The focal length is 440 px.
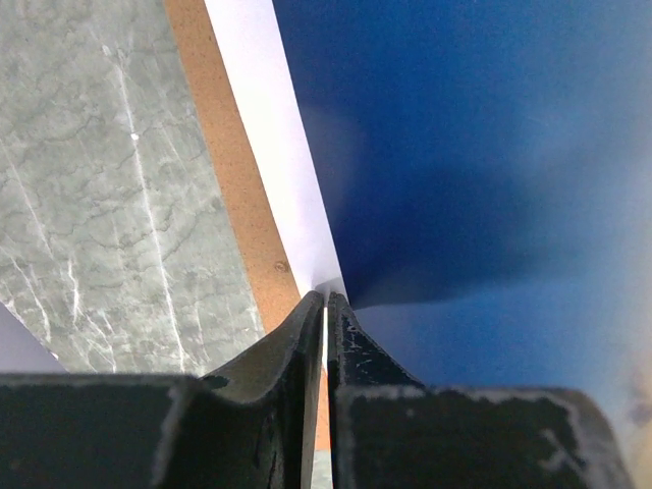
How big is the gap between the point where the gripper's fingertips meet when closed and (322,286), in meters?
0.006

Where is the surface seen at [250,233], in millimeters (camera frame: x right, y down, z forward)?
(-25, -4, 150)

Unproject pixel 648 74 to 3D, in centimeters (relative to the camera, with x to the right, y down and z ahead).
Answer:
(7.1, -3.7, 9.3)

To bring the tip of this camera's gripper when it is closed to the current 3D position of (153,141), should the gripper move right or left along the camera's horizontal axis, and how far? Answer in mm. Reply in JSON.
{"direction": "left", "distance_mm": 53}

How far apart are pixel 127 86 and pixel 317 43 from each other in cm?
5.9

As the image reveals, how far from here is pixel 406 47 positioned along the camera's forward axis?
0.336 ft

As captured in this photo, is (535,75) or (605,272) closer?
(535,75)

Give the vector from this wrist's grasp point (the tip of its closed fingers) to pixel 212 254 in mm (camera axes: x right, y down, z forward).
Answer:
(-41, -15, 11)

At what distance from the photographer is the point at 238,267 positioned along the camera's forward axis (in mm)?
161

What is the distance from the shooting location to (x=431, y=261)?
0.14m

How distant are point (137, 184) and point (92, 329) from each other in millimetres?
96

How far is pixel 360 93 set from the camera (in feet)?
0.37

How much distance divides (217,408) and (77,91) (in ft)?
0.42

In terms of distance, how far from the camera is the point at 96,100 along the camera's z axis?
0.440 feet

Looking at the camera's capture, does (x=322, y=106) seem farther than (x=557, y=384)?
No

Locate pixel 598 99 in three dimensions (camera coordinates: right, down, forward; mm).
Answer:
(63, -34, 99)

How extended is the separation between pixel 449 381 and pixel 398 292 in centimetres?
4.6

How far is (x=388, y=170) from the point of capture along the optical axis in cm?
12.2

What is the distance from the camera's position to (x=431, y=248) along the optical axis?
13.3 cm

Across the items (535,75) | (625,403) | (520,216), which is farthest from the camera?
(625,403)

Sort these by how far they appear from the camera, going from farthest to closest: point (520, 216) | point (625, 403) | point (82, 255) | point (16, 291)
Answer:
point (16, 291)
point (82, 255)
point (625, 403)
point (520, 216)

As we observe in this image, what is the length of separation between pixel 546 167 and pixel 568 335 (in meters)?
0.06

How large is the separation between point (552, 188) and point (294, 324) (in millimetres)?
76

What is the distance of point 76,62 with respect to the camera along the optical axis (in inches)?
5.06

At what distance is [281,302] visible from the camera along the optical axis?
0.540 ft

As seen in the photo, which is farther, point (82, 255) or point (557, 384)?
point (82, 255)

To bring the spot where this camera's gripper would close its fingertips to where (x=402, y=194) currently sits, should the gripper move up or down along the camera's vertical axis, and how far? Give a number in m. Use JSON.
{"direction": "up", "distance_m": 0.033}
